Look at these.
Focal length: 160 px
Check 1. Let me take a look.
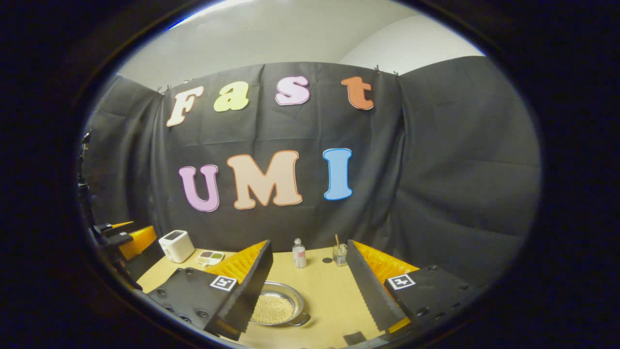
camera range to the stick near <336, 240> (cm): 76.9
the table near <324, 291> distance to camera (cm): 47.4
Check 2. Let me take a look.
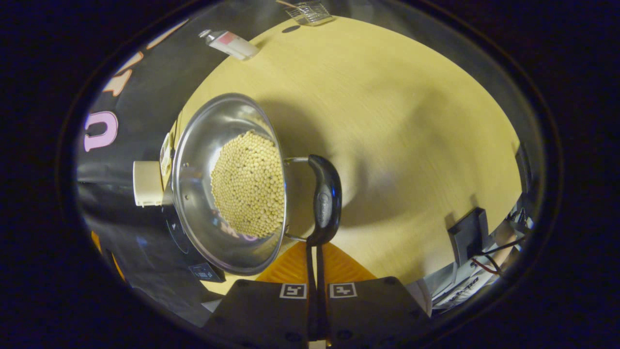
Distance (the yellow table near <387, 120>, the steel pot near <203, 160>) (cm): 30.7
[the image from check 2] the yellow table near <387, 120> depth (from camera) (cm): 15.1
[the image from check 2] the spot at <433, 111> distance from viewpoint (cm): 12.5
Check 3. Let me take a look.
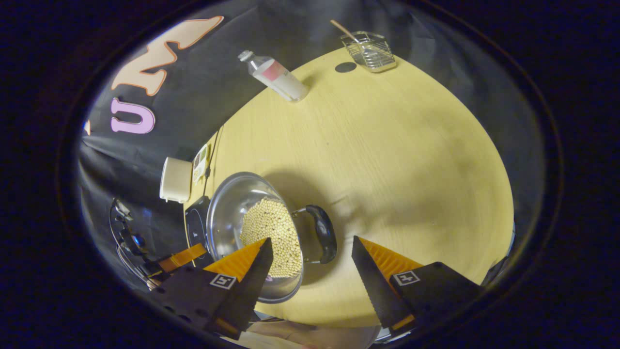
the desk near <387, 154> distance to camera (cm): 20.2
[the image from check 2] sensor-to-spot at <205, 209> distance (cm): 24.9
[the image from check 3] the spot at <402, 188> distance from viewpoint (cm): 18.2
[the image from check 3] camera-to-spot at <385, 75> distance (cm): 22.1
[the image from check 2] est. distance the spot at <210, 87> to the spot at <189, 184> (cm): 34.6
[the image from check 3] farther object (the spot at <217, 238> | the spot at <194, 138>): spot at <194, 138>
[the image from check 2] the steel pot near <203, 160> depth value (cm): 24.2
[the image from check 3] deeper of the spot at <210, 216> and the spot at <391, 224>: spot at <210, 216>
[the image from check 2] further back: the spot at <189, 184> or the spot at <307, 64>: spot at <189, 184>
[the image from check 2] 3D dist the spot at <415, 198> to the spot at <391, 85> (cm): 16.0
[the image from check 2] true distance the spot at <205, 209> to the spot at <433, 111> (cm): 40.7
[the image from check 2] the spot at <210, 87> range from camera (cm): 31.7
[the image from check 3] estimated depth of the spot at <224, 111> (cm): 47.1
